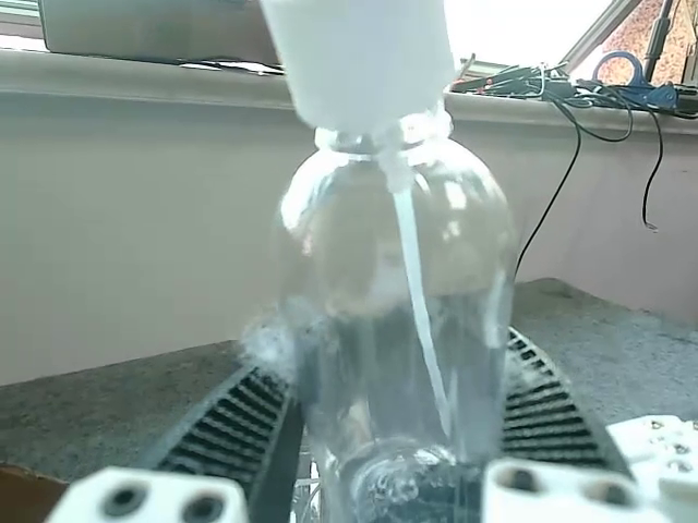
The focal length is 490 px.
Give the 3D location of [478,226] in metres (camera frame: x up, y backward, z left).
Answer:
(0.006, -0.087, -0.023)

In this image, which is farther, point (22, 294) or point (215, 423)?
point (22, 294)

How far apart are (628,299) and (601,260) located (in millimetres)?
140

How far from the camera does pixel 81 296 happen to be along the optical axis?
1.458ft

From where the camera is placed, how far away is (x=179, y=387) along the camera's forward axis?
401 millimetres

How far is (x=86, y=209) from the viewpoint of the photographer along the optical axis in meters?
0.426

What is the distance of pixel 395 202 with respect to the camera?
0.084 metres

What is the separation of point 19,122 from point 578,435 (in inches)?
17.35

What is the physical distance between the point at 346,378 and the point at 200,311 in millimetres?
439

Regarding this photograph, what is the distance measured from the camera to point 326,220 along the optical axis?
0.088m

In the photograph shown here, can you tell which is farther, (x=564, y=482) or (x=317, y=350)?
(x=317, y=350)

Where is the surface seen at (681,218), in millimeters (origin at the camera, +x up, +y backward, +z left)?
(80, -957, -645)

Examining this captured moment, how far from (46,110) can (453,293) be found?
1.361 feet

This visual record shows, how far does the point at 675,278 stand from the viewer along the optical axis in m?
1.022

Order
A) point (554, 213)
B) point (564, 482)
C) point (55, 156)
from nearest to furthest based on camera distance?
point (564, 482)
point (55, 156)
point (554, 213)

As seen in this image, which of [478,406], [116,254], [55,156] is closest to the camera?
[478,406]

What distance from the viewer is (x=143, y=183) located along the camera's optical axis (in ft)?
1.456

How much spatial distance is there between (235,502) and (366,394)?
1.35 inches

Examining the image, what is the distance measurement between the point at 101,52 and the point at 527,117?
527mm

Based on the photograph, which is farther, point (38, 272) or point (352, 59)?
point (38, 272)

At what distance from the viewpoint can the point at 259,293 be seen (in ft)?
1.779

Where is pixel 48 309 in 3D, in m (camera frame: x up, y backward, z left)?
(-0.044, -0.434, 0.263)

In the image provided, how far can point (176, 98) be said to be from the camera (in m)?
0.435
